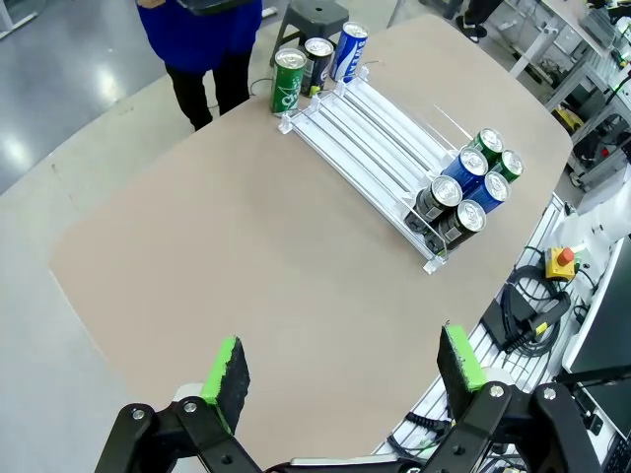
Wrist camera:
* **straight-line distance the spot at (72, 376) to the spot at (569, 249) (inches):** 70
* **larger camera distance the emergency stop box near (558, 260) or the spot at (405, 311):** emergency stop box near (558, 260)
* **the spot at (357, 195) distance from viewpoint (inches):** 24
